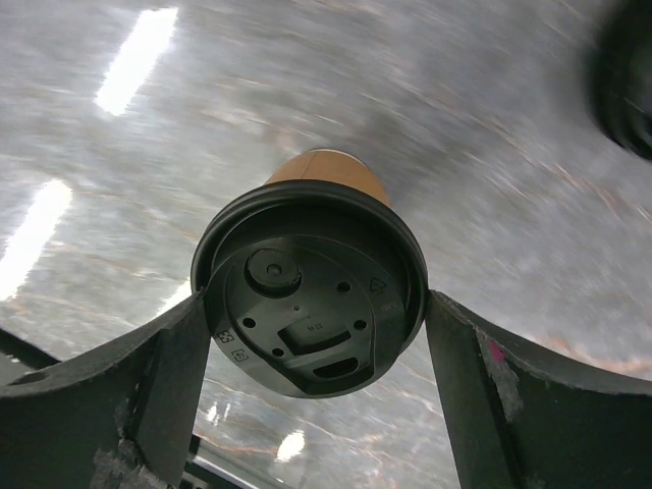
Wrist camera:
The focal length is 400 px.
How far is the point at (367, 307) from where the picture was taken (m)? 0.135 m
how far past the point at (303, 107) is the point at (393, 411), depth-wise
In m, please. 0.115 m
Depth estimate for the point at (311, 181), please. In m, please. 0.129 m
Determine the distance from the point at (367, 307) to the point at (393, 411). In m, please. 0.218 m
